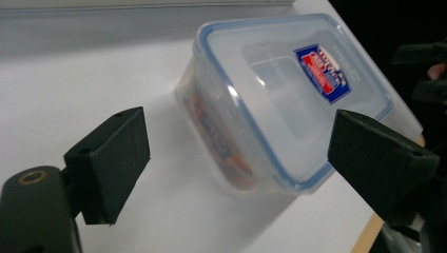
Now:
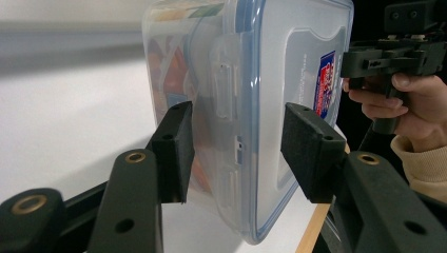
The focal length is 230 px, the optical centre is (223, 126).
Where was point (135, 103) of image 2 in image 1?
hidden
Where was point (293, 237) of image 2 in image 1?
[357, 221]
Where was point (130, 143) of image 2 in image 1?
hidden
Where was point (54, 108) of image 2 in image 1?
[146, 74]
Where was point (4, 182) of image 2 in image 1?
hidden
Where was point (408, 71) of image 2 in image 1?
out of view
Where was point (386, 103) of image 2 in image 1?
out of view
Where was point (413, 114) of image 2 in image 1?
out of view
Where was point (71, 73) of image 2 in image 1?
[157, 43]
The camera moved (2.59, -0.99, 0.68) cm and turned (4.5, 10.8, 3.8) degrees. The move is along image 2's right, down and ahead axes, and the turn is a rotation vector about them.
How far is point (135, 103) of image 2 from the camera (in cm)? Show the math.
In image 1: hidden, so can't triangulate
Depth by eye ≈ 21.7 cm
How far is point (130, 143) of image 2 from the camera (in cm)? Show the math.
In image 1: hidden, so can't triangulate
Depth by eye ≈ 19.4 cm
